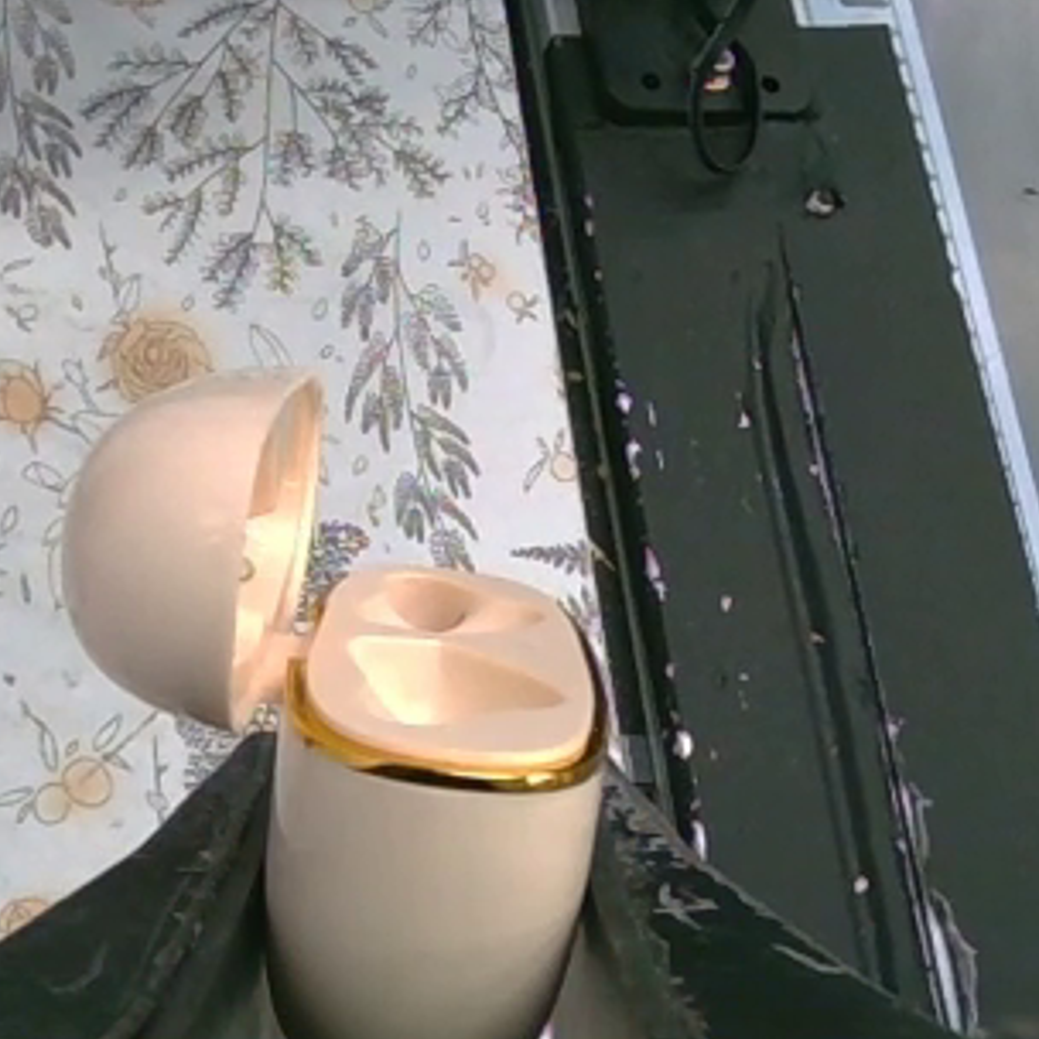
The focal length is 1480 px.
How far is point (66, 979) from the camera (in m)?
0.085
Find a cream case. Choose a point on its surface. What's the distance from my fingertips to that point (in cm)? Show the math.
Where the fingertips would meet: at (422, 772), depth ≈ 14.9 cm
Cream case: at (432, 688), depth ≈ 9.8 cm
Ahead = object depth − fingertip depth = 9.8 − 14.9 = -5.1 cm
Right of the fingertips ≈ 0.1 cm
Down from the fingertips ≈ -1.2 cm
Straight-line distance = √(ahead² + right² + down²) = √((-5.1)² + 0.1² + (-1.2)²) = 5.2 cm
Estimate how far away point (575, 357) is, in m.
0.441
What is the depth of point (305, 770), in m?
0.096
